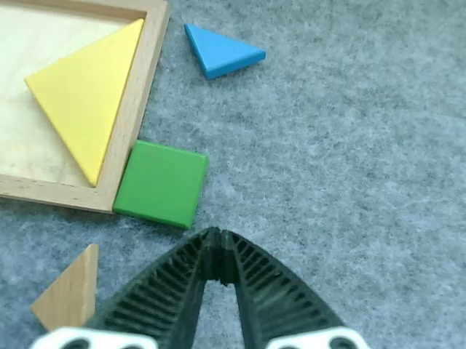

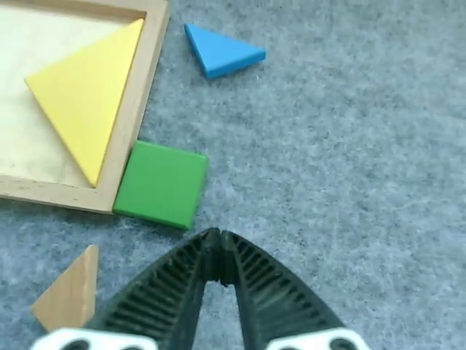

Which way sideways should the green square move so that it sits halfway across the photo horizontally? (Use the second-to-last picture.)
right
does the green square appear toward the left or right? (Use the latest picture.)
left
